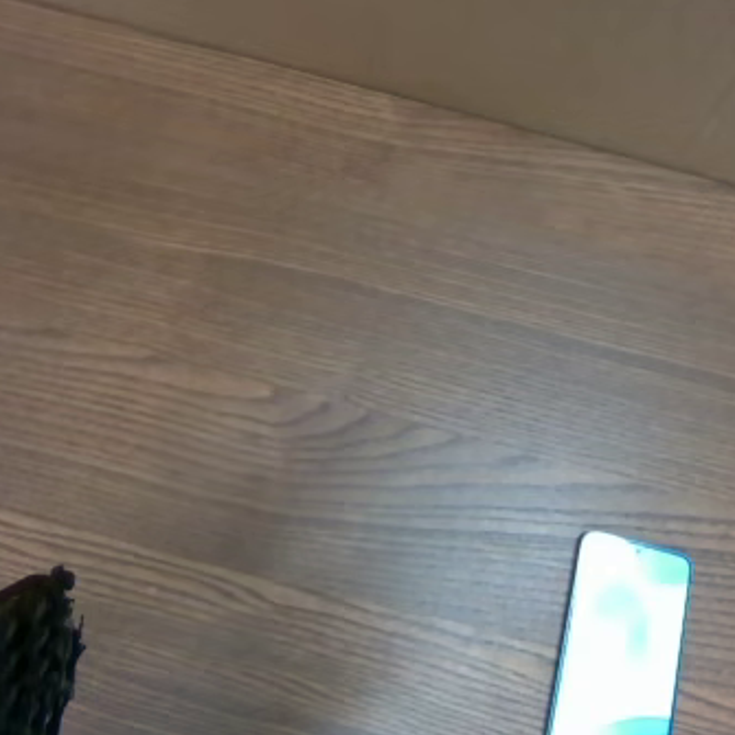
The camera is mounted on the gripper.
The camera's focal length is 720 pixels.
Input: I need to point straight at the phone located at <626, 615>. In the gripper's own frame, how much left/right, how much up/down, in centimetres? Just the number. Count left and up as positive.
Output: [-13.5, -27.3]
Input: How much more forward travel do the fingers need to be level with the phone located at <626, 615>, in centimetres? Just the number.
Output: 27.0
